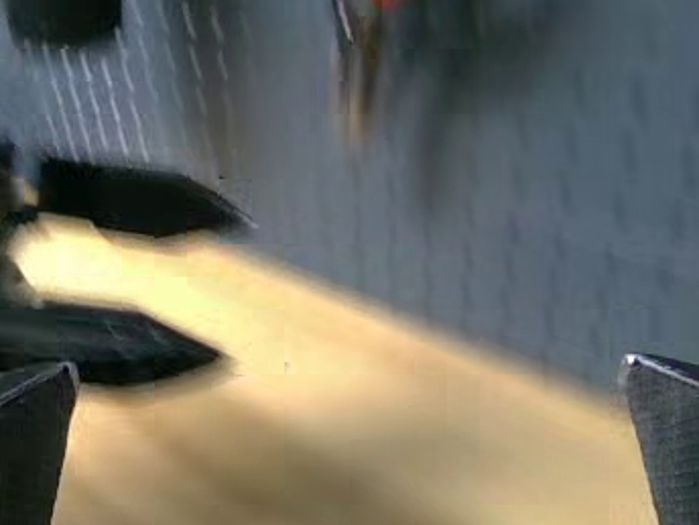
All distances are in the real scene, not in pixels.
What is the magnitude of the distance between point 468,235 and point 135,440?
0.689ft

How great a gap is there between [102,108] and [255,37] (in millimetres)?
193

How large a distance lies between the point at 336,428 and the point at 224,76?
0.23 meters

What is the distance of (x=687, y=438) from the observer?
92mm

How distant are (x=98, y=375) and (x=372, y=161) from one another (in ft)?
0.94

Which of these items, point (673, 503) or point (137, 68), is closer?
point (673, 503)

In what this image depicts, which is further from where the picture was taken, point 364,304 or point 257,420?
point 364,304

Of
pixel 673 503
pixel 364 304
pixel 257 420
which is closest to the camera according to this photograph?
pixel 673 503

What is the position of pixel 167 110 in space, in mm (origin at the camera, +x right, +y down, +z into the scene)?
(-126, -104, 547)

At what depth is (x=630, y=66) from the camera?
1.101 feet

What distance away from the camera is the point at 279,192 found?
520 mm

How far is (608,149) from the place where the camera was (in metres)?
0.36

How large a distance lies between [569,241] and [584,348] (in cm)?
6.7

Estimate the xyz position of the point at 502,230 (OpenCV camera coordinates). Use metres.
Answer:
(0.078, -0.016, 0.427)

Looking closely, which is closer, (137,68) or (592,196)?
(592,196)

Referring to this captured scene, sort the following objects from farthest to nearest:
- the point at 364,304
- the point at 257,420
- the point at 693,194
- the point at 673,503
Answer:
the point at 364,304 → the point at 257,420 → the point at 693,194 → the point at 673,503

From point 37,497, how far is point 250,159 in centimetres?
44.7

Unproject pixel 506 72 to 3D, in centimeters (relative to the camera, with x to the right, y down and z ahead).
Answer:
(6.9, -8.4, 37.3)

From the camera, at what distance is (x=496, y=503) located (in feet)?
1.16

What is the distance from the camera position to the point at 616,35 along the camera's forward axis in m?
0.33

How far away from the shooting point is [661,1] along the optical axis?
1.033ft

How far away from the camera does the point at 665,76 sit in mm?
329

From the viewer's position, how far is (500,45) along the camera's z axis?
14.43 inches
